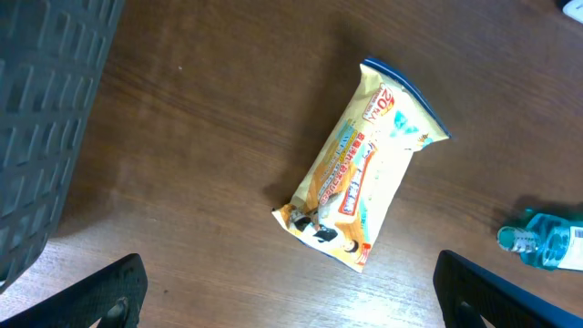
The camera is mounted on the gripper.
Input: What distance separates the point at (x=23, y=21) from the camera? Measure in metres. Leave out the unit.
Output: 0.152
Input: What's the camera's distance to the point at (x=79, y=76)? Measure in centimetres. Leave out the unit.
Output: 22.5
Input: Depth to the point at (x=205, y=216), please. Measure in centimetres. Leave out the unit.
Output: 33.2
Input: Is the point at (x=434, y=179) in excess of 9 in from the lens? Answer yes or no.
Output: Yes.
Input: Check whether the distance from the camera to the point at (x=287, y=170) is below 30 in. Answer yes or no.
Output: Yes.
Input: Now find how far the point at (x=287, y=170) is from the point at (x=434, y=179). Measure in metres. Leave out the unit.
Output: 0.189
